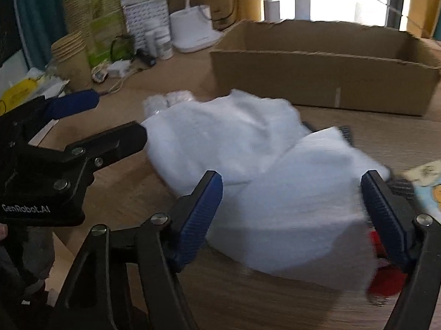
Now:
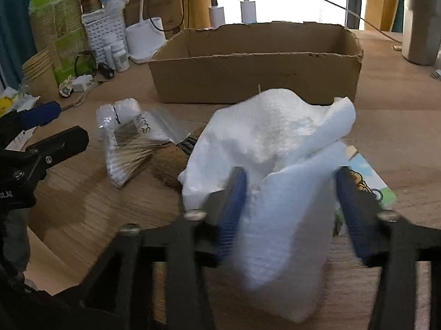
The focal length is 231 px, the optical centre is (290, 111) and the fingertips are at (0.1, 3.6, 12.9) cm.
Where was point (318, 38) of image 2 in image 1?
[387, 43]
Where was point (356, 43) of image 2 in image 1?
[430, 54]
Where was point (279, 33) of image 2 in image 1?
[348, 34]
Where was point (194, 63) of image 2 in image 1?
[262, 58]
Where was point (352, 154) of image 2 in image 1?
out of view
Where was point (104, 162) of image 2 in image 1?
[150, 159]
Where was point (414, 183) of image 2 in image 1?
out of view
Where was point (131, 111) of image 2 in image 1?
[187, 105]
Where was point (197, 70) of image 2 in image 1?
[265, 65]
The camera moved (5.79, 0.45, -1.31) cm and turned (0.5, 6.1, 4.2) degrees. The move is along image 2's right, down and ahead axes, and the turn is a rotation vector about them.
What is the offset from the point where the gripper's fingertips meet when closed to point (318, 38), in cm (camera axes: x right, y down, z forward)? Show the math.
In image 1: (387, 43)
Lens distortion: too large to triangulate
Estimated depth ~ 34.1 cm
Right of the camera ~ 4.2 cm
Down from the camera ~ -11.3 cm
From the fingertips = (right, down, depth) - fingertips = (4.2, -11.3, 34.1) - (0.1, 3.6, 12.9) = (4.1, -14.9, 21.2) cm
Between the fingers? no
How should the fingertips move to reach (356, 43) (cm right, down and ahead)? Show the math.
In image 1: (430, 54)
Lens distortion: too large to triangulate
Estimated depth ~ 26.9 cm
Right of the camera ~ 8.1 cm
Down from the camera ~ -8.4 cm
From the fingertips = (right, down, depth) - fingertips = (8.1, -8.4, 26.9) - (0.1, 3.6, 12.9) = (8.0, -12.0, 14.0) cm
Between the fingers? no
